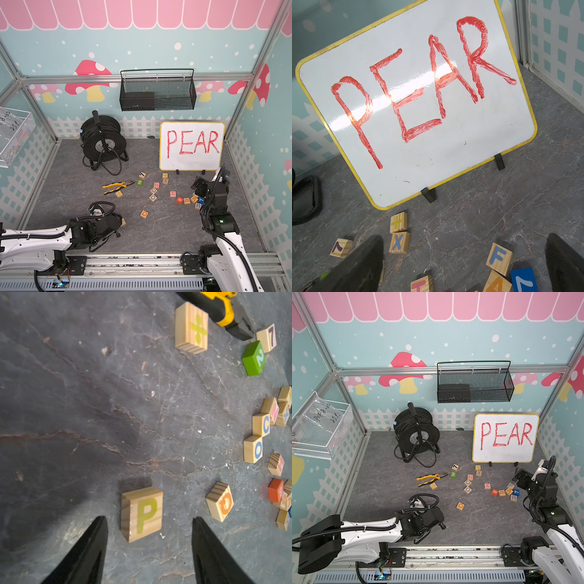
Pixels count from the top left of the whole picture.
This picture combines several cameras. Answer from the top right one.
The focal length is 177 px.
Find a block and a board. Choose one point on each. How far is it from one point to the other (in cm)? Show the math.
Block: at (497, 288), depth ≈ 23.8 cm
Board: at (462, 147), depth ≈ 34.2 cm
Difference in the image plane ≈ 18.3 cm
Depth difference = 34.2 − 23.8 = 10.4 cm
Distance = √(difference in the image plane² + depth difference²) = √(18.3² + 10.4²) = 21.0 cm
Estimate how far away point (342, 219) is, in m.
0.414
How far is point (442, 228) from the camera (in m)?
0.323
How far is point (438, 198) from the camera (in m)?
0.362
